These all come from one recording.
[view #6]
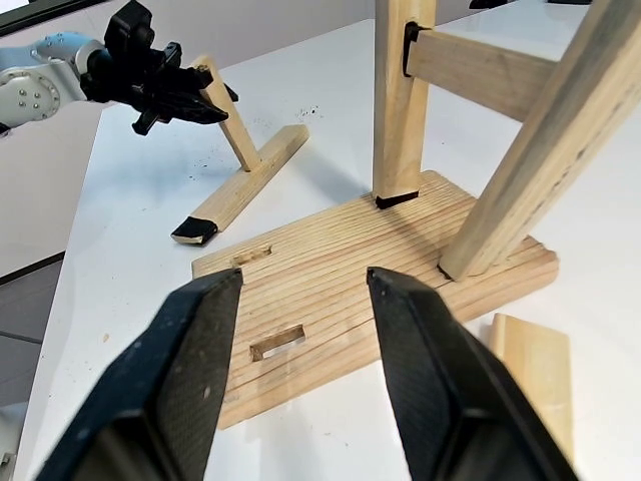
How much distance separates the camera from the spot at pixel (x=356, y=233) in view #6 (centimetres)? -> ~23.8 cm.
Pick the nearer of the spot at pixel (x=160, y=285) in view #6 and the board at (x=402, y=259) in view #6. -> The board at (x=402, y=259) in view #6.
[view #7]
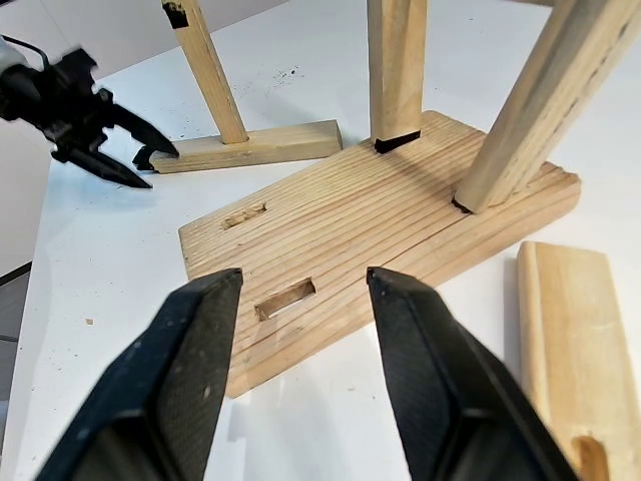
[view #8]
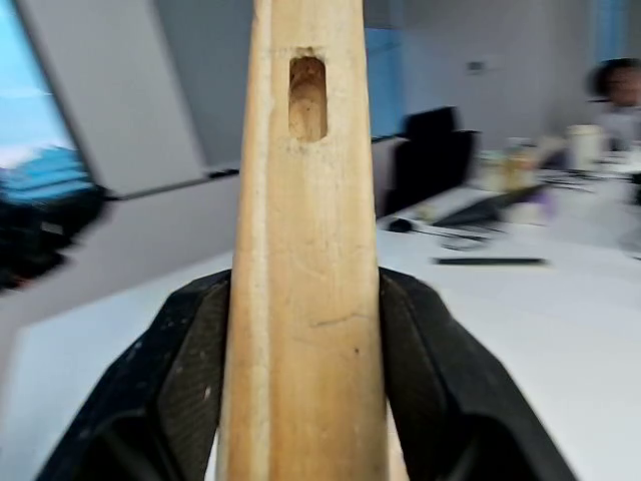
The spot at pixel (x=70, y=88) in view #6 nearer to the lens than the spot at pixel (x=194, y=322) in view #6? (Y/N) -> N.
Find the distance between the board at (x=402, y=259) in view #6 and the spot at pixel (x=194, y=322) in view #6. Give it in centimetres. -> ~16.8 cm.
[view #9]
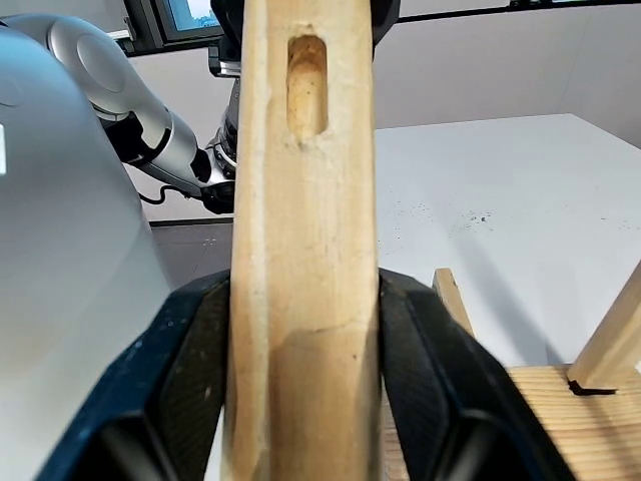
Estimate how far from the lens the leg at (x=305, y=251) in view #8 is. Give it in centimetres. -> ~8.1 cm.
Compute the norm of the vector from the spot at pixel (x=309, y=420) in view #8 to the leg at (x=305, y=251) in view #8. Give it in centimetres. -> ~4.1 cm.
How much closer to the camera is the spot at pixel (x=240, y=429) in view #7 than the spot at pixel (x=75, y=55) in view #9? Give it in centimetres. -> 10.7 cm.
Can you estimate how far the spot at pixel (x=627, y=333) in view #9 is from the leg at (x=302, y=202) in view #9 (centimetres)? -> ~25.1 cm.
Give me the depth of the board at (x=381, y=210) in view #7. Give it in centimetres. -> ~19.1 cm.
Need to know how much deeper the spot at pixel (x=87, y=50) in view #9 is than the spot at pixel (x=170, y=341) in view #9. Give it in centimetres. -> ~20.7 cm.
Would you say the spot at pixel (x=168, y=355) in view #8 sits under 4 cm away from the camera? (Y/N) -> N.
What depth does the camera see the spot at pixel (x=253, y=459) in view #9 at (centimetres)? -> ~7.4 cm.
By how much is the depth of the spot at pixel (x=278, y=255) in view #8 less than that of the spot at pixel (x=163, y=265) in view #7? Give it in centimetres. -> 16.5 cm.
